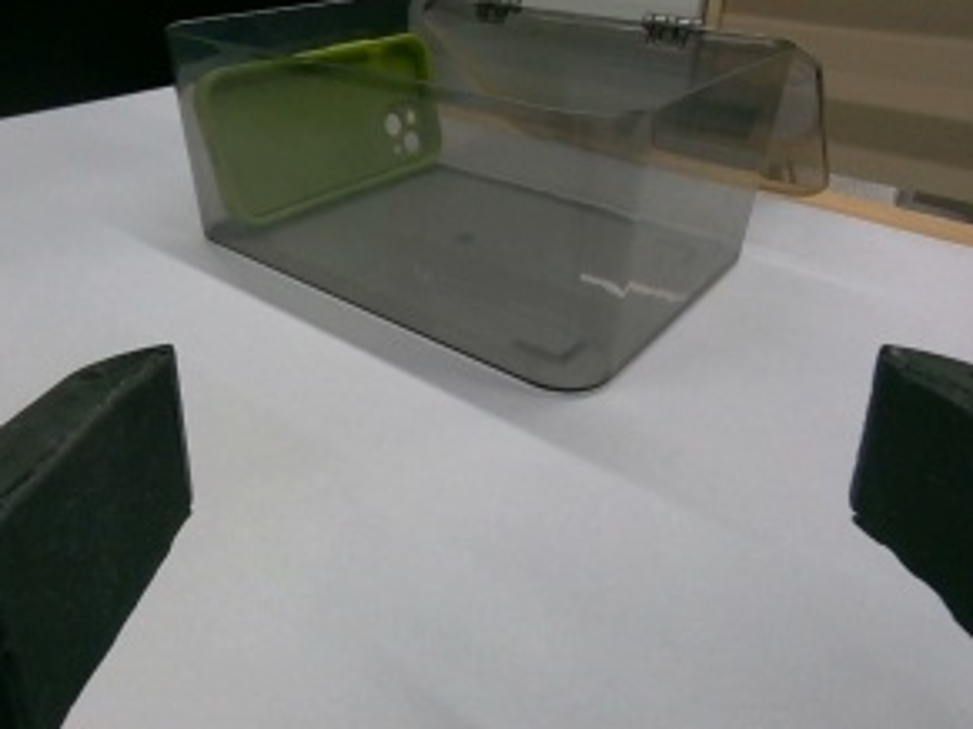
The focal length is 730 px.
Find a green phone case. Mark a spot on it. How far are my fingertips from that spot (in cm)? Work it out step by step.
Where the fingertips would meet: pixel (510, 382), depth ≈ 11.2 cm
Green phone case: pixel (319, 118), depth ≈ 27.3 cm
Forward = object depth - fingertip depth = 27.3 - 11.2 = 16.1 cm
Right of the fingertips ≈ -5.9 cm
Down from the fingertips ≈ -8.7 cm
Distance = sqrt(forward^2 + right^2 + down^2) = sqrt(16.1^2 + (-5.9)^2 + (-8.7)^2) = 19.2 cm
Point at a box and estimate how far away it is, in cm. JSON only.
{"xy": [483, 158], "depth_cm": 23.1}
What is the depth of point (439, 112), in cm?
23.4
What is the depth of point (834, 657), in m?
0.171
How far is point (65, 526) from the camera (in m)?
0.068
